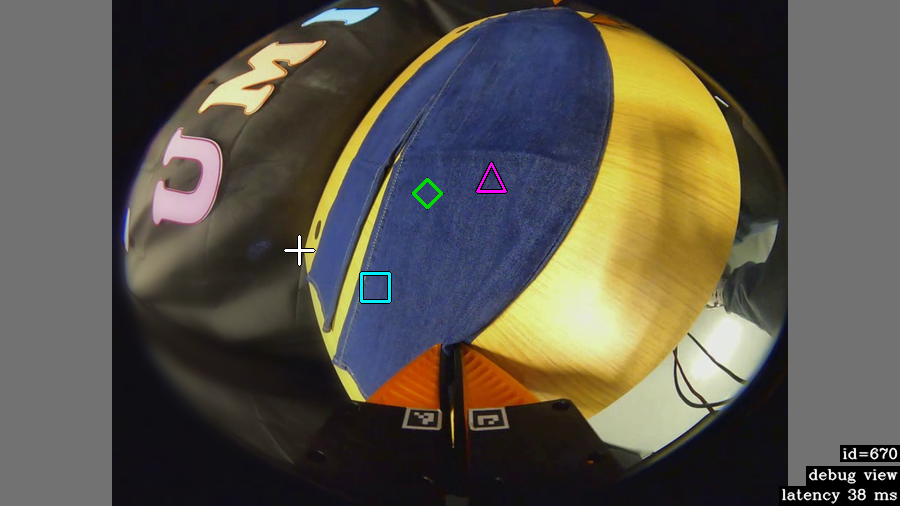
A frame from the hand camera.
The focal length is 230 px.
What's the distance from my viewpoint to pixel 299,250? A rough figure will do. Depth: 61 cm.
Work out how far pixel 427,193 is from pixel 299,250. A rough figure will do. Roughly 63 cm.
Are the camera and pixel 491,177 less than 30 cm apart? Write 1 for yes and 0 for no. 1
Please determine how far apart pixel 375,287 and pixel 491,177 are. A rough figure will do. Straight line: 16 cm.
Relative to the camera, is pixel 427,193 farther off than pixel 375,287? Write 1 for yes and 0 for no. 0
